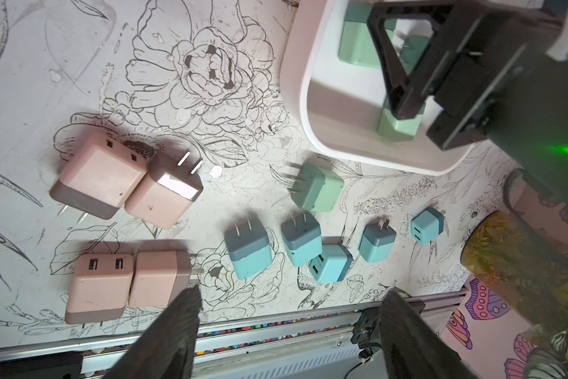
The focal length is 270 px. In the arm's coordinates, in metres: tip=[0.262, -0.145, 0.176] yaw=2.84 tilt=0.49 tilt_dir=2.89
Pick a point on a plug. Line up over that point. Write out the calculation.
Plug: pixel (103, 275)
Where the gripper would land: (199, 137)
Offset right in the picture ~ -0.089 m
Offset up in the picture ~ -0.083 m
Picture right, in the arm's axes = (cos(yaw), sin(yaw)) = (cos(2.84), sin(2.84)) = (-0.955, 0.297)
Picture up, in the arm's axes = (-sin(yaw), cos(yaw)) = (-0.297, -0.955)
Move = offset right * picture right + offset up * picture up = -0.089 * (-0.955, 0.297) + (-0.083) * (-0.297, -0.955) = (0.110, 0.053) m
New position = tip + move = (0.262, -0.145) + (0.110, 0.053) = (0.372, -0.092) m
Distance to move = sqrt(0.110**2 + 0.053**2) = 0.122 m
Already lined up (within 0.02 m)? 0.122 >= 0.02, so no
